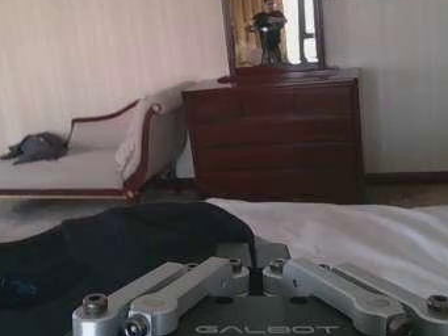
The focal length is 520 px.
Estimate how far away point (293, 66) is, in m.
3.69
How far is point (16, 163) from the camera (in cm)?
401.1
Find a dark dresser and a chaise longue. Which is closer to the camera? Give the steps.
Dark dresser: at (269, 138), depth ≈ 339.8 cm
Chaise longue: at (71, 162), depth ≈ 388.3 cm
Comparison: 339.8 < 388.3
Answer: dark dresser
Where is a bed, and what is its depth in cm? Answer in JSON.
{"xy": [427, 235], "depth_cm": 159.7}
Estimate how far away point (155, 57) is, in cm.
399.1
